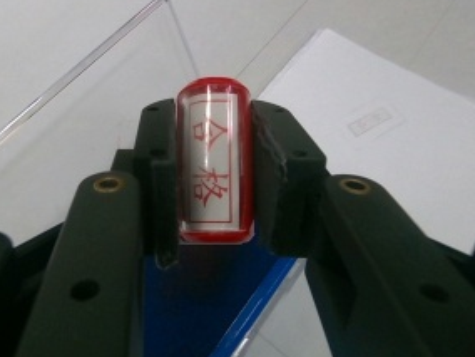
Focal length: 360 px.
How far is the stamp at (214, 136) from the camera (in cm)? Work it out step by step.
Actual size ≈ 4.8 cm
Edge pixels: (214, 77), (214, 243)
Size in the image = 243 - 77 = 166 px
Distance from the camera = focal length × actual size / size in the image = 360 × 4.8 / 166 = 10.4 cm
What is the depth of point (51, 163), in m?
0.234
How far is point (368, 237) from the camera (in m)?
0.064
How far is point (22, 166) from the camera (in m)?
0.234
